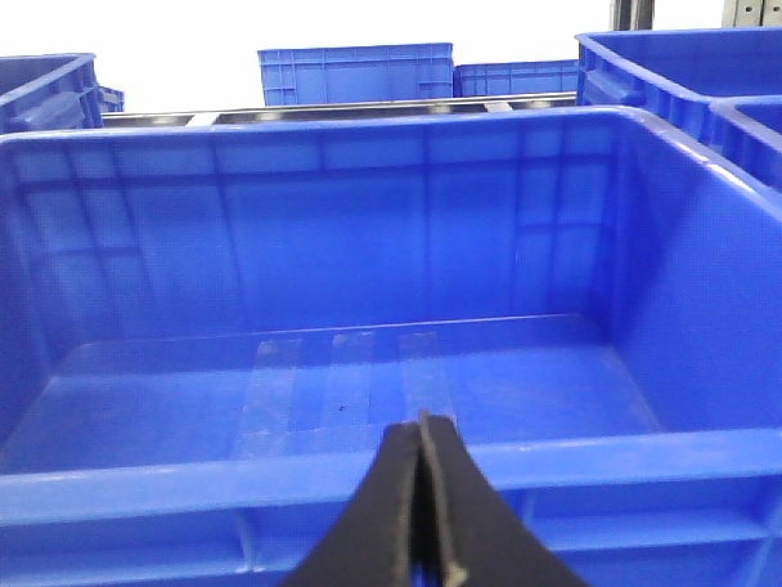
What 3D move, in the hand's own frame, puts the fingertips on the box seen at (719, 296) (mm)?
152 millimeters right, 40 millimeters down, 193 millimeters forward.
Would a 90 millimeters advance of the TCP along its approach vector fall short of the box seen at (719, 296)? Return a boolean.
True
